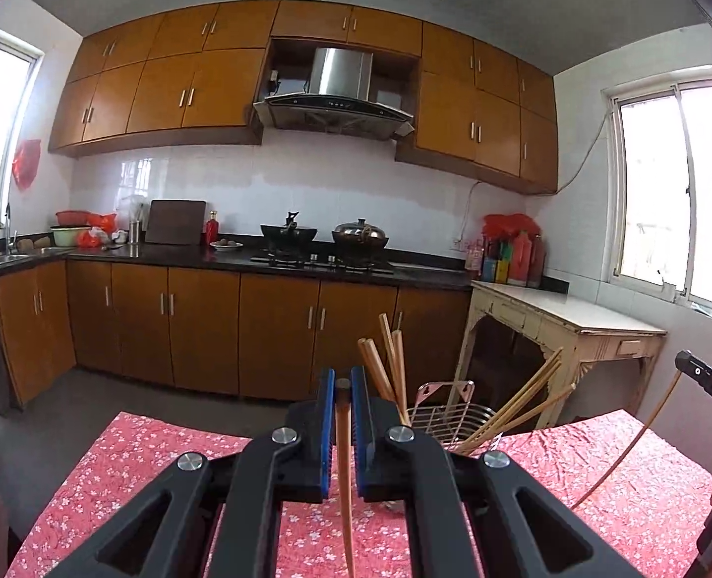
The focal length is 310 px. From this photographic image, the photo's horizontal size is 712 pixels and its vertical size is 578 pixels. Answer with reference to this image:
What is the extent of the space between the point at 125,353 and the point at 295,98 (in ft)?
5.24

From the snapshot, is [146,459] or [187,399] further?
[187,399]

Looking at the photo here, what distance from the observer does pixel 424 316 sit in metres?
1.48

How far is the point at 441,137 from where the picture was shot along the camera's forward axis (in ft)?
4.91

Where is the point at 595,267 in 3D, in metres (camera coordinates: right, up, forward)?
(1.386, 0.138, 1.368)

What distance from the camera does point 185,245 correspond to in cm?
163.5

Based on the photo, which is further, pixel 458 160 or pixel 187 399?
pixel 458 160

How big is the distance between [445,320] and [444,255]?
2.152 feet

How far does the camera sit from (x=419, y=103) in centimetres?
144.1

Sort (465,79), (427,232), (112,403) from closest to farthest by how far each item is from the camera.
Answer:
1. (112,403)
2. (465,79)
3. (427,232)

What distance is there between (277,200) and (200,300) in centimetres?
81.0

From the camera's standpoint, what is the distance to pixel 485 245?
193.8cm

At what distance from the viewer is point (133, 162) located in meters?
1.56

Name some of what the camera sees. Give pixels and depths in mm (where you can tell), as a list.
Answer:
- wire holder (449,417)
- red flowered tablecloth (146,466): 286 mm

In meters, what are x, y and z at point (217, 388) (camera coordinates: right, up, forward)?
(-0.707, -0.505, 1.394)

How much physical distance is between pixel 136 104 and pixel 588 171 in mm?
2717

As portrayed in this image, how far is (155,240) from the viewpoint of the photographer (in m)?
1.61

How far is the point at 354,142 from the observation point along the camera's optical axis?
1.78 m
